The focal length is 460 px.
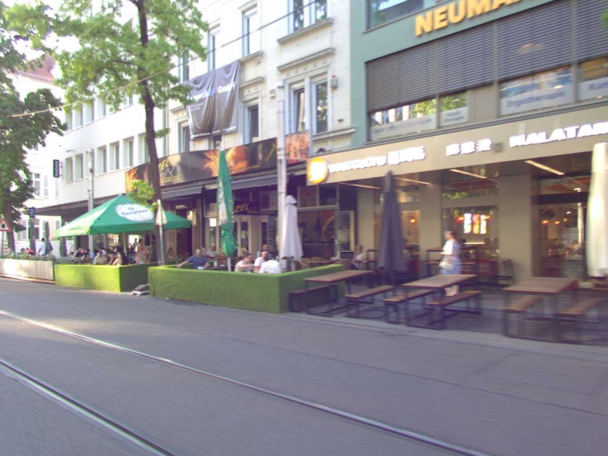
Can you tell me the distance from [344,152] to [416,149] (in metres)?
2.11

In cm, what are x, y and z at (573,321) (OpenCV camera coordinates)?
(453, 153, 783)

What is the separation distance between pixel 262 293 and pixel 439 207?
19.6ft

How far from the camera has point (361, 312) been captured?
30.7 ft

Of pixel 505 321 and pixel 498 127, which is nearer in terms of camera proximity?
pixel 505 321

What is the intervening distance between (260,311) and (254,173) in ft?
19.4

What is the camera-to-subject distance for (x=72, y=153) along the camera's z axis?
29.9 metres

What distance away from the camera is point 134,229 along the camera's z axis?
1635 centimetres

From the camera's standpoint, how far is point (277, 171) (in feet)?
46.4

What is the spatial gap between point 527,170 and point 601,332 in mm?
5787

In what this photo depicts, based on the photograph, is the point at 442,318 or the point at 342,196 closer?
the point at 442,318

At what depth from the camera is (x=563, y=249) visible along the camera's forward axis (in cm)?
1193

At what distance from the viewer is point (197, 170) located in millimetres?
17108

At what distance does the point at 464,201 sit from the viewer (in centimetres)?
1278

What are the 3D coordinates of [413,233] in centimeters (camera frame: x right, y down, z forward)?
(396, 19, 1680)

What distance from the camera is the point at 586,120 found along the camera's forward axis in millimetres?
8756

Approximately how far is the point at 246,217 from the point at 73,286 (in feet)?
23.4

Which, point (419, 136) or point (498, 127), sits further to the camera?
point (419, 136)

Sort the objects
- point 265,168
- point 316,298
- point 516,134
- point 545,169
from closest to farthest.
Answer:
1. point 516,134
2. point 316,298
3. point 545,169
4. point 265,168

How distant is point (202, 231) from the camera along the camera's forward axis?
68.1ft

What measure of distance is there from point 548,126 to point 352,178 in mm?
4650

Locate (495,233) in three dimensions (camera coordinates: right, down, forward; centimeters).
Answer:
(704, 20, 1714)

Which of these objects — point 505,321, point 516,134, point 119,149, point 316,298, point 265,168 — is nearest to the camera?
point 505,321
